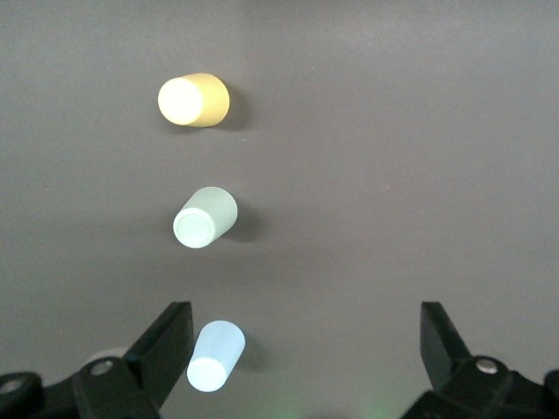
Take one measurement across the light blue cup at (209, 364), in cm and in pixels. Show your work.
Real span ≈ 10.4 cm
Opposite edges: (198, 388), (230, 323)
Span in pixels = sqrt((230 - 198)^2 + (388 - 323)^2) = 72 px
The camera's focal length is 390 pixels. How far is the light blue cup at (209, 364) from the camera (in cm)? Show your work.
Distance from the camera = focal length * real span / span in pixels = 390 * 10.4 / 72 = 56.3 cm
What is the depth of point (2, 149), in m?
0.57
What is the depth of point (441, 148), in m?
0.57
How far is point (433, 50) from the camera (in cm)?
53.9
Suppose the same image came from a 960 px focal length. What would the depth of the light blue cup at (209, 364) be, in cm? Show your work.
Distance from the camera = focal length * real span / span in pixels = 960 * 10.4 / 72 = 138.7 cm
